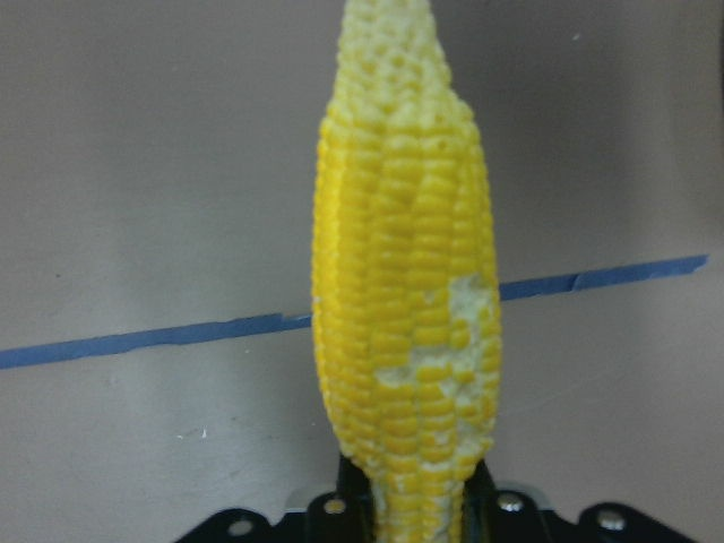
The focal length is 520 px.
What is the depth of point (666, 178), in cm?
29.5
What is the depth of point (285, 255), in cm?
27.9
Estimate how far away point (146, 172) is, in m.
0.266
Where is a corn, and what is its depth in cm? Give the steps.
Location: (405, 283)
Edges: (312, 271), (494, 271)
Apparent size = 494 - 312 = 182 px
Actual size ≈ 4.4 cm
Distance = focal length × actual size / apparent size = 520 × 4.4 / 182 = 12.6 cm
